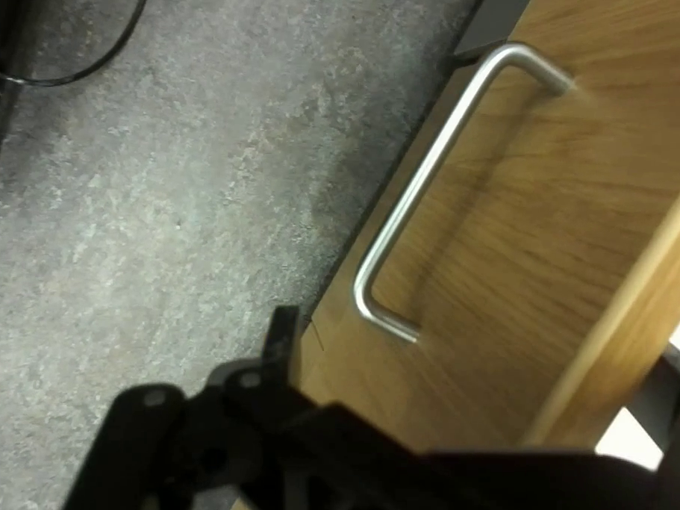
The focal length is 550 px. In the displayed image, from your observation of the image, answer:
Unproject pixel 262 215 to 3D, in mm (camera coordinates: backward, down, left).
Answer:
(-950, -69, 135)

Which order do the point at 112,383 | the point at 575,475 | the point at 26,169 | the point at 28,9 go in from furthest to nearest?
the point at 112,383, the point at 26,169, the point at 28,9, the point at 575,475

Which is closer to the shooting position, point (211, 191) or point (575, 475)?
point (575, 475)

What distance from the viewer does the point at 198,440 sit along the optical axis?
0.111 metres

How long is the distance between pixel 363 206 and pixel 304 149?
0.145 meters

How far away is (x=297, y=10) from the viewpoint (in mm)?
879

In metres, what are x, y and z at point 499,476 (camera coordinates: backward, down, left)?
(-0.090, 0.036, -0.026)

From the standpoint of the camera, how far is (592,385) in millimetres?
127

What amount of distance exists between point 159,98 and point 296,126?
22.4 cm

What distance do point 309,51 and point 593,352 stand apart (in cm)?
85.7

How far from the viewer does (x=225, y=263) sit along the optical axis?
95.9 cm

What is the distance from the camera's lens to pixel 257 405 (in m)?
0.107

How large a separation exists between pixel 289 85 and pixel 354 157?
0.531 feet

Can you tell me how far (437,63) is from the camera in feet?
3.073

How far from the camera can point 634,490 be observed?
85 millimetres

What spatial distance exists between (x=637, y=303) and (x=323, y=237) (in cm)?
86.3

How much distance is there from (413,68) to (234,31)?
30.0cm

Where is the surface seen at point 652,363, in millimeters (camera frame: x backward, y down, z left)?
(-128, 25, -73)

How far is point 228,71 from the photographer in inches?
34.81

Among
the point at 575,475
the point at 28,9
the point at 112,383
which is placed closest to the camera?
the point at 575,475

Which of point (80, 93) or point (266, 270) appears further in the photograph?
point (266, 270)

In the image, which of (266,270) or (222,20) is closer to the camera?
(222,20)

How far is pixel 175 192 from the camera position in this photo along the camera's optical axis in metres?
0.914
